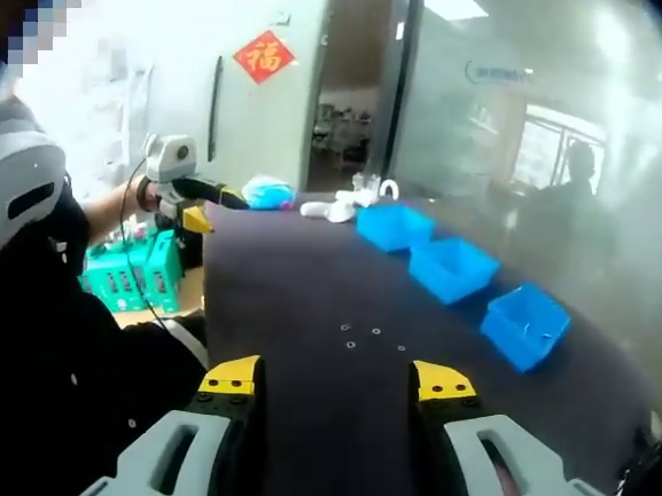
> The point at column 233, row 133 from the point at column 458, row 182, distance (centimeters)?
150.8
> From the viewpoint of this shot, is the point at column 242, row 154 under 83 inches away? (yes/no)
Yes
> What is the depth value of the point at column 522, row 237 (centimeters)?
50.5
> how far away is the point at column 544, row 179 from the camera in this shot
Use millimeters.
414
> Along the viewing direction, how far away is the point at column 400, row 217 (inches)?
24.7
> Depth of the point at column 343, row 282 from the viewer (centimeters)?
38.6
